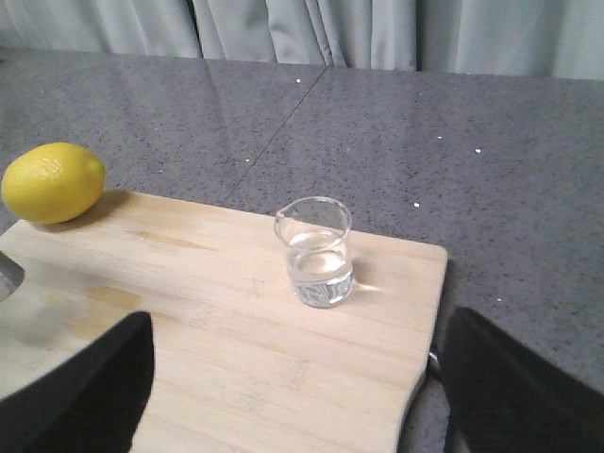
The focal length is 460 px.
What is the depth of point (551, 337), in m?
0.295
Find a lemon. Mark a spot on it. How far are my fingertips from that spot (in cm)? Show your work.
Where the fingertips would meet: pixel (308, 341), depth ≈ 11.7 cm
Lemon: pixel (53, 183), depth ≈ 37.4 cm
Forward = object depth - fingertip depth = 37.4 - 11.7 = 25.7 cm
Right of the fingertips ≈ -20.3 cm
Down from the fingertips ≈ -5.8 cm
Straight-line distance = √(forward² + right² + down²) = √(25.7² + (-20.3)² + (-5.8)²) = 33.3 cm
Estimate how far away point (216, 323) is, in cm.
31.2
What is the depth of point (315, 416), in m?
0.256
